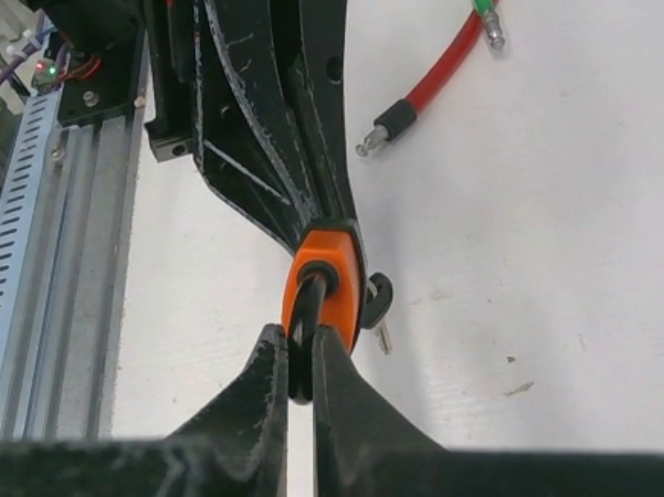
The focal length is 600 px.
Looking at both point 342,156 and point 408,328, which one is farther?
point 408,328

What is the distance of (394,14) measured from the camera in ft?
1.537

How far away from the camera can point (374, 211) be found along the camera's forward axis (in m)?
0.378

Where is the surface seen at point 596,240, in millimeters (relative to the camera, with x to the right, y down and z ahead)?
(146, -4, 334)

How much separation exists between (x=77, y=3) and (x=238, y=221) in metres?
0.249

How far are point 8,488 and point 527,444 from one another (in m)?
0.291

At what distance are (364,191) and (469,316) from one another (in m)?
0.111

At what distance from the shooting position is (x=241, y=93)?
20.4 cm

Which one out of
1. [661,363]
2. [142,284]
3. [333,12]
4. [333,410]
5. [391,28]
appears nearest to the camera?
[333,410]

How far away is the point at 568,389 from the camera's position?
29.6 cm

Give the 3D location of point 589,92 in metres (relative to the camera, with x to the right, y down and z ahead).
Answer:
(0.164, -0.100, 0.387)

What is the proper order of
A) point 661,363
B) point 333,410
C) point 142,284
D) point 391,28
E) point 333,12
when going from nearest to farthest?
1. point 333,410
2. point 333,12
3. point 661,363
4. point 142,284
5. point 391,28

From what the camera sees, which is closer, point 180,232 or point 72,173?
point 180,232

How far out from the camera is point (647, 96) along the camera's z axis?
1.227 feet

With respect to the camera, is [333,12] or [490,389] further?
[490,389]

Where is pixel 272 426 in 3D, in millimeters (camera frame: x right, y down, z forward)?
(-9, 26, 84)

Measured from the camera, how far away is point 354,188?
391 millimetres

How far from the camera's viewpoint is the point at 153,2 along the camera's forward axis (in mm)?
205

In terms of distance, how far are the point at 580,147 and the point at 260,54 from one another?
240 millimetres

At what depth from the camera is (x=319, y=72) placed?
215 millimetres

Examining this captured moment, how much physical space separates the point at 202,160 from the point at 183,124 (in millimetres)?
18

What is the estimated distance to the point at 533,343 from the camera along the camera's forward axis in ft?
1.022

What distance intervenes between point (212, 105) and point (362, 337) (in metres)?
0.163
